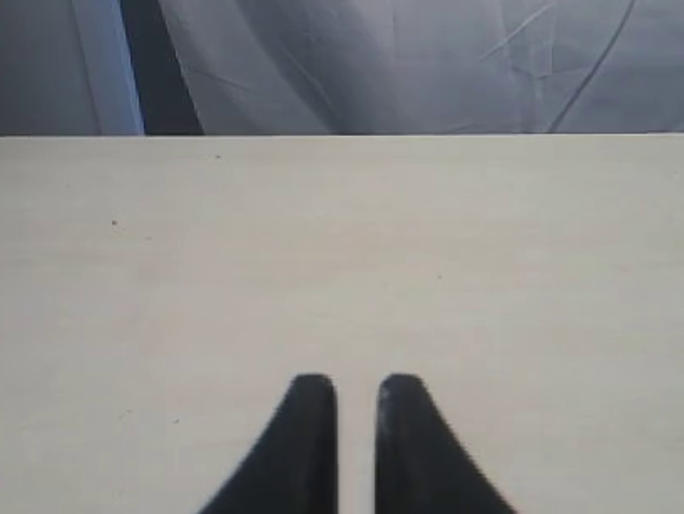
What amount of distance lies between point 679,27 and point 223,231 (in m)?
0.47

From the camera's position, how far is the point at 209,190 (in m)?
0.61

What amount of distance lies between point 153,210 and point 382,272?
186mm

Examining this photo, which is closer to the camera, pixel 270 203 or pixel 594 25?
pixel 270 203

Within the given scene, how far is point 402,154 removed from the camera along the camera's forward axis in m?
0.66

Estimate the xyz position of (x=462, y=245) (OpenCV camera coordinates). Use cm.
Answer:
(7.8, -0.8, 53.0)

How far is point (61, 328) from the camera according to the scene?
0.47 metres

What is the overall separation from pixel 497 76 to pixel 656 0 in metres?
0.15

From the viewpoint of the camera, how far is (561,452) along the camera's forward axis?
374 mm

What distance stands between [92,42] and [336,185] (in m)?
0.49

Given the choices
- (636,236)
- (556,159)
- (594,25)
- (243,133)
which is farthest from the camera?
(243,133)

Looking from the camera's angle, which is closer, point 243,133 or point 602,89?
point 602,89

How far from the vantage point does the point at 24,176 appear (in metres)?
0.65

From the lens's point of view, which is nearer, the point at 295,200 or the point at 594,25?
the point at 295,200

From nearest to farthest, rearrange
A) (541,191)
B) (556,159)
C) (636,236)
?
(636,236) → (541,191) → (556,159)

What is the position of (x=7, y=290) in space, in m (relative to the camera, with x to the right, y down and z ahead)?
(-0.204, 0.020, 0.511)

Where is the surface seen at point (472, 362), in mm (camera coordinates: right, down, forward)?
(68, 54, 430)

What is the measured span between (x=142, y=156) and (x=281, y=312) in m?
0.26

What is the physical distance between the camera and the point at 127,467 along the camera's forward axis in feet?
1.25

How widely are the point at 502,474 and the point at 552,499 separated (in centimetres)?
28.3

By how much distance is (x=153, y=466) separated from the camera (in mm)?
380

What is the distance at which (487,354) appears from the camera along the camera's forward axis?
43.6 centimetres

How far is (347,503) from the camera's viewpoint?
1.175ft
